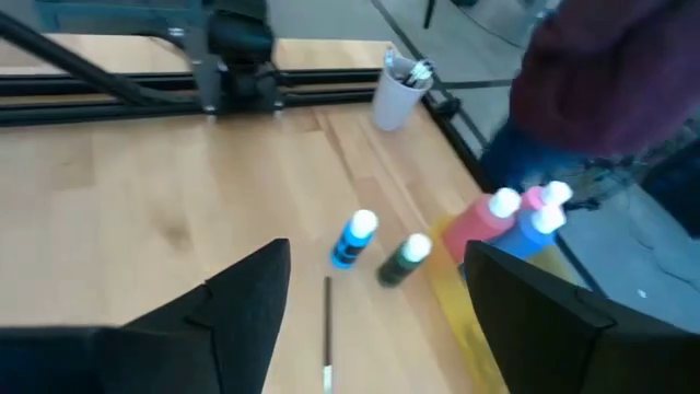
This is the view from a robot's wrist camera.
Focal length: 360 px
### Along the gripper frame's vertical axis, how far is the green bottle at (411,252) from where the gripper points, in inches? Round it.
Down by 6 inches

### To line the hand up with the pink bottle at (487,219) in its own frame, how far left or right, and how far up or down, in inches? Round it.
Right by 6 inches, down by 4 inches

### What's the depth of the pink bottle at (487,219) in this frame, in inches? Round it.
16 inches

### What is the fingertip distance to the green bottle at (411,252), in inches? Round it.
12 inches

